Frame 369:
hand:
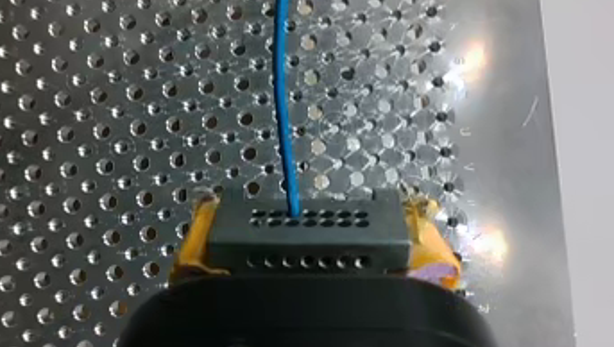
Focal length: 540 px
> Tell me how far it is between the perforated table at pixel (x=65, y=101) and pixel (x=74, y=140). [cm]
2.5 centimeters.
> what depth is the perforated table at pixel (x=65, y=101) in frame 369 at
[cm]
32.0 centimeters.
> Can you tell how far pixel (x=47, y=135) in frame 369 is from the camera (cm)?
31.5 centimeters.
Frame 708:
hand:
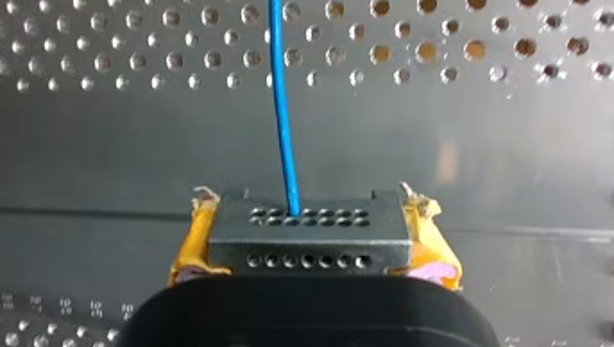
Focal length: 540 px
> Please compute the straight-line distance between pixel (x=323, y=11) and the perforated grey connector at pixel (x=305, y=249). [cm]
17.6 centimeters.
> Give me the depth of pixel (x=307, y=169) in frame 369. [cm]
31.3 centimeters.
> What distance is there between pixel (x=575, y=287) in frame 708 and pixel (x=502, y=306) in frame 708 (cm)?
3.4 centimeters.
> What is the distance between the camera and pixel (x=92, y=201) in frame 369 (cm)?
31.0 centimeters.
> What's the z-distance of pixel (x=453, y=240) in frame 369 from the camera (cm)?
31.4 centimeters.
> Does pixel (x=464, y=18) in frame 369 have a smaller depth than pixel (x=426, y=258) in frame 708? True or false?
False.
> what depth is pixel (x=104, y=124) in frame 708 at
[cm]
28.7 centimeters.
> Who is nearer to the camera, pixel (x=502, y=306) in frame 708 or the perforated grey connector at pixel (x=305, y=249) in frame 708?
The perforated grey connector at pixel (x=305, y=249) in frame 708.
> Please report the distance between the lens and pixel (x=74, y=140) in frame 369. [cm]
31.4 centimeters.
